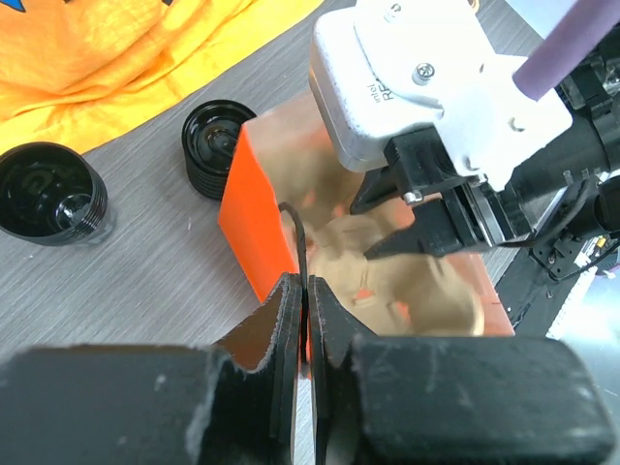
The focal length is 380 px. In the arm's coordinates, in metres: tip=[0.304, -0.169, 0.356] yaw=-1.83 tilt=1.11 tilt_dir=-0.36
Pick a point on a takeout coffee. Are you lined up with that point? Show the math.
Takeout coffee: pixel (215, 145)
Spot straight below the gripper: (248, 309)
Offset right in the image ≈ -0.048 m
Offset up in the image ≈ 0.174 m
Image right, in the arm's axes = (cos(yaw), sin(yaw)) = (cos(-1.83), sin(-1.83)) = (-0.256, -0.967)
Image up, in the arm's axes = (-sin(yaw), cos(yaw)) = (0.967, -0.256)
Move = offset right * image right + offset up * image up = -0.048 * (-0.256, -0.967) + 0.174 * (0.967, -0.256) = (0.181, 0.002) m
New position = tip + move = (0.304, -0.169) + (0.181, 0.002) = (0.485, -0.167) m
Length of the move = sqrt(0.181^2 + 0.002^2) = 0.181 m
Lined up (within 0.02 m)? 0.181 >= 0.02, so no
